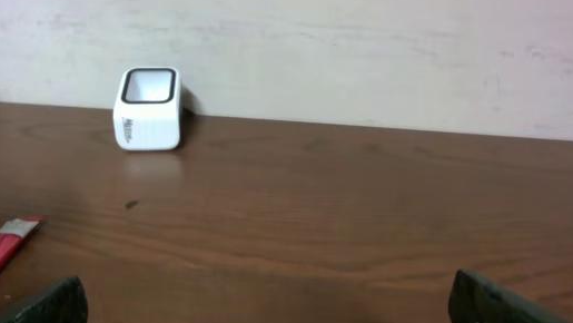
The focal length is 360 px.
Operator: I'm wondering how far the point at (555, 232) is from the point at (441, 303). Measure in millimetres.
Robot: About 185 mm
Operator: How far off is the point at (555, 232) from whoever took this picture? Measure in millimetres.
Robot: About 393 mm
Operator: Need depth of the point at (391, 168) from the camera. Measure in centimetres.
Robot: About 49.1 cm
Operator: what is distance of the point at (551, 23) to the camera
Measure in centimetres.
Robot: About 52.0 cm
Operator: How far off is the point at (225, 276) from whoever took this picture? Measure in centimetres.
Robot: About 30.9 cm
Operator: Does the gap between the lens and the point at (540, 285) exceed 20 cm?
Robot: Yes
